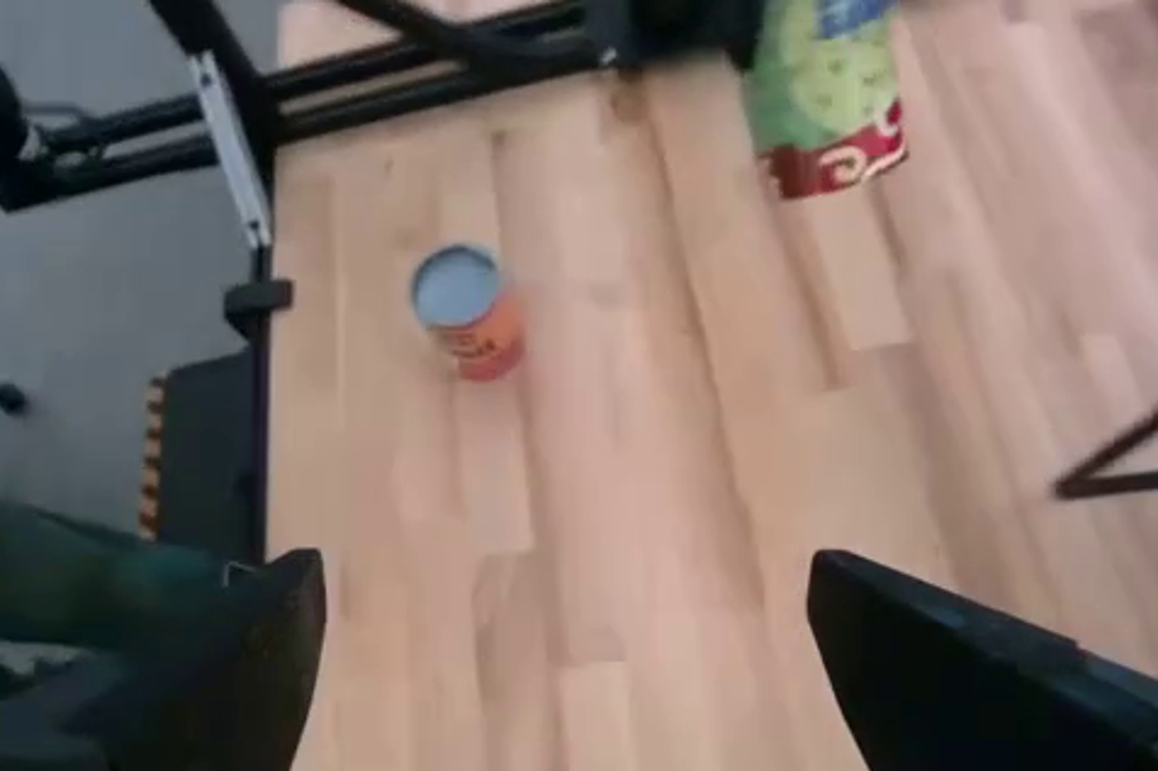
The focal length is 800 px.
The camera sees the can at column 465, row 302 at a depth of 52 cm.
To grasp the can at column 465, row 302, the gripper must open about 6 cm.
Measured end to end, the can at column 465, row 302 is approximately 10 cm.
